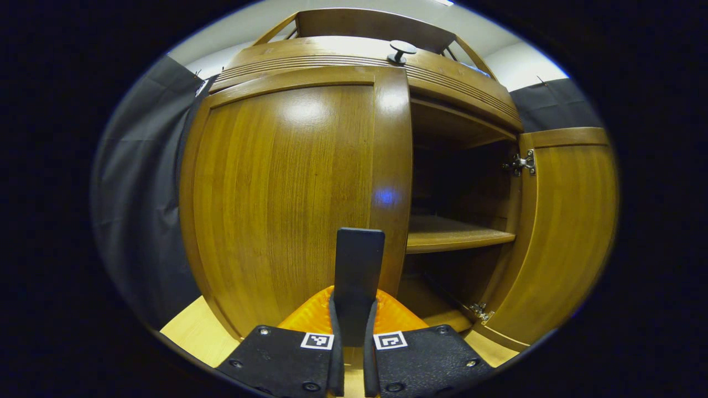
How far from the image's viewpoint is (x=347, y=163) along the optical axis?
15.8 cm

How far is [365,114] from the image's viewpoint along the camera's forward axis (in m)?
0.154

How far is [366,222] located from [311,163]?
0.260ft

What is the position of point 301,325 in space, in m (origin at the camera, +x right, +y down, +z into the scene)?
(-0.029, 0.077, 0.073)

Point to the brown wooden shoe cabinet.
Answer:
[453,66]

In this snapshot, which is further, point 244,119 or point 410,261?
point 410,261

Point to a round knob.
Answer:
(402, 51)

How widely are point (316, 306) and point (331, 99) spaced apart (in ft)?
0.667

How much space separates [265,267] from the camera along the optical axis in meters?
0.159

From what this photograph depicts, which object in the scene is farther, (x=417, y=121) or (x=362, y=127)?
(x=417, y=121)

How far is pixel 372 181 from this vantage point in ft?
0.524

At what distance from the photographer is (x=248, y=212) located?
0.154 metres

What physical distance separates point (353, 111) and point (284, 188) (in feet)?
0.353

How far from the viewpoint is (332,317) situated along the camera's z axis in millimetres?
83

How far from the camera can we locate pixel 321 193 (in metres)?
0.158

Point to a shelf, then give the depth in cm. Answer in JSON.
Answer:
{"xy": [453, 235], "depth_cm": 25.3}

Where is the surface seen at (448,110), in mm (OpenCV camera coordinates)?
(133, -147, 191)

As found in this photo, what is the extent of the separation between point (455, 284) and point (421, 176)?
0.384m

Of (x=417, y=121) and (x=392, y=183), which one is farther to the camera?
(x=417, y=121)

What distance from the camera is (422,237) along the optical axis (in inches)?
9.40
